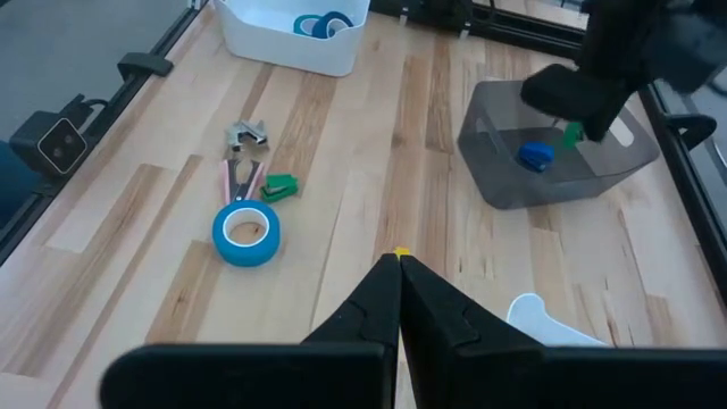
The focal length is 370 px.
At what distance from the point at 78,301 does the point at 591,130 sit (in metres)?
0.517

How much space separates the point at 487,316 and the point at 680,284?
1.630 ft

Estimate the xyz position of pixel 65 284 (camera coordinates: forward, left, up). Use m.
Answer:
(0.320, 0.260, -0.068)

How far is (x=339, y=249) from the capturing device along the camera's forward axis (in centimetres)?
37.9

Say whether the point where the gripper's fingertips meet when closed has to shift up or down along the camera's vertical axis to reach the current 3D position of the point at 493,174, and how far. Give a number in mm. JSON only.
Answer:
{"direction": "up", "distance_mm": 55}

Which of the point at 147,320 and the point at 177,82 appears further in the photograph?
the point at 177,82

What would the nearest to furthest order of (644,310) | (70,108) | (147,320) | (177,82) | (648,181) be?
(147,320), (70,108), (644,310), (177,82), (648,181)

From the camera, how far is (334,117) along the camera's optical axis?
0.480 meters

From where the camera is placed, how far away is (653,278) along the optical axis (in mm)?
419

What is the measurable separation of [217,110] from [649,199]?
0.572 m

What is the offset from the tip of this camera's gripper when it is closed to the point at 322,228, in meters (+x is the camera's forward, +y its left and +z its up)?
(0.280, 0.053, -0.005)

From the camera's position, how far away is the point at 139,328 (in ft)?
1.017

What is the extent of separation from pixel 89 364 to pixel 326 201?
249mm

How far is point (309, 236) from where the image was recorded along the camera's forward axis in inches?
15.04

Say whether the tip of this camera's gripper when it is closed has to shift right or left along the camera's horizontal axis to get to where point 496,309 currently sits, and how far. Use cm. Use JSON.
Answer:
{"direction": "right", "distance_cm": 12.4}

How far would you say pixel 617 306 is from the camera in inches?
15.44

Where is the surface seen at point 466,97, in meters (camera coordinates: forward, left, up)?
(0.544, -0.153, 0.162)

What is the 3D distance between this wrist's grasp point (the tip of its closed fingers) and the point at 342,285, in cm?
25.7

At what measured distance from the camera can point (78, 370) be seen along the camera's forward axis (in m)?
0.287

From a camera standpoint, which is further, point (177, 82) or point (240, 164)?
point (177, 82)

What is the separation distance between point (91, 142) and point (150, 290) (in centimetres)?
19.2

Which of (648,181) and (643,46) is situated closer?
(643,46)

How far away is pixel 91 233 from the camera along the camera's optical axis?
348 mm

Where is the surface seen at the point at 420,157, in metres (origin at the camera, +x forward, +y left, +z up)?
(0.465, -0.073, 0.062)

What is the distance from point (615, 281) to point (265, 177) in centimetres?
40.5

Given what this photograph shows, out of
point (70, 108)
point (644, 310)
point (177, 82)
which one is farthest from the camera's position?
point (177, 82)

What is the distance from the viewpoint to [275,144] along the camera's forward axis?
17.37 inches
